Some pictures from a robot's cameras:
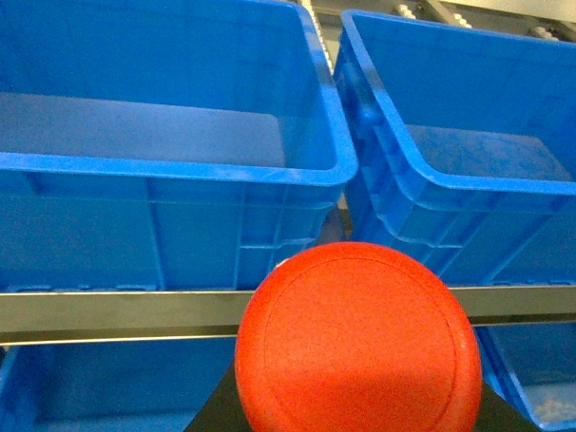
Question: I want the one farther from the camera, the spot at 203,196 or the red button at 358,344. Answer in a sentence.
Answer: My answer is the spot at 203,196.

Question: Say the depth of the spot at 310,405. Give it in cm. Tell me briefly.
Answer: 6.2 centimeters or so.

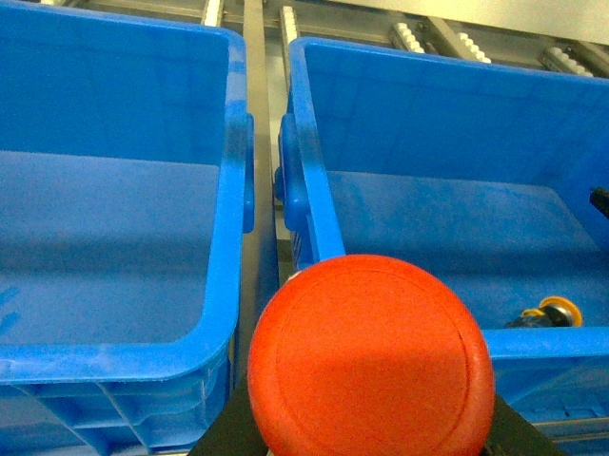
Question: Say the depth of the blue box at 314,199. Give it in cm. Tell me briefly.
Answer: Approximately 22.2 centimeters.

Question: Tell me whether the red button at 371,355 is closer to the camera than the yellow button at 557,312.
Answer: yes

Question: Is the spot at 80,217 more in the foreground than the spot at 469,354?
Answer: no

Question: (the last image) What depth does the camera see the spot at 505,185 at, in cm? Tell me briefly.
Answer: About 53.3 centimeters.

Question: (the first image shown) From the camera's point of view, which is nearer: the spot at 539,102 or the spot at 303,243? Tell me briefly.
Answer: Looks like the spot at 303,243.

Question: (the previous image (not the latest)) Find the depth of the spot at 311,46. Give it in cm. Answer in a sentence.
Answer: It's 39.8 centimeters away.

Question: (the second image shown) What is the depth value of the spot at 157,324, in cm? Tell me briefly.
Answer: Roughly 33.0 centimeters from the viewpoint.

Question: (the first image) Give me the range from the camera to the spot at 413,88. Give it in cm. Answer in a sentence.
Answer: Its depth is about 55.8 centimeters.

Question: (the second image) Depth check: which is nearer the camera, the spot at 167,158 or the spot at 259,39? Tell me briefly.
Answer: Going with the spot at 167,158.

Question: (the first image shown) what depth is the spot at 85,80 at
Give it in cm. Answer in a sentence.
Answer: The camera is 50.6 centimeters from the spot at 85,80.

